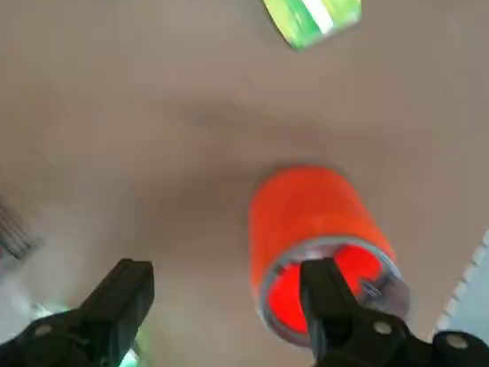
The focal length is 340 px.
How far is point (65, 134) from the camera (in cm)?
53.7
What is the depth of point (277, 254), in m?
0.377
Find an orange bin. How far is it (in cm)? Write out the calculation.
Location: (307, 212)
Endpoints: (253, 288), (362, 203)
Size in pixels = sqrt((362 - 253)**2 + (288 - 203)**2) = 138 px
Actual size ~ 18.0 cm
Depth = focal length * actual size / size in pixels = 340 * 18.0 / 138 = 44.3 cm
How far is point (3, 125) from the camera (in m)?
0.533
